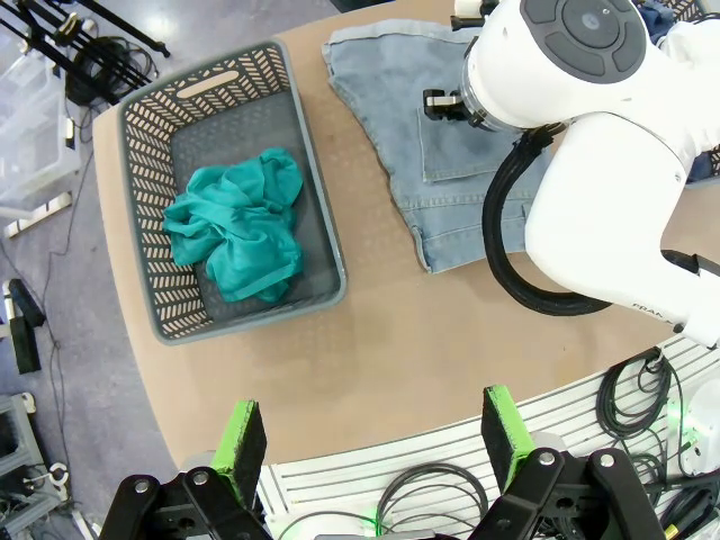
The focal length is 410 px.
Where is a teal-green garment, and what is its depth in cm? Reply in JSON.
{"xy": [233, 216], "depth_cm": 40.0}
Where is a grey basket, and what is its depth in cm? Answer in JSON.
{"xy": [233, 107], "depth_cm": 52.1}
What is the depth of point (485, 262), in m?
0.51
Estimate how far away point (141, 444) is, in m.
1.42
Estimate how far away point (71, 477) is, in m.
1.46
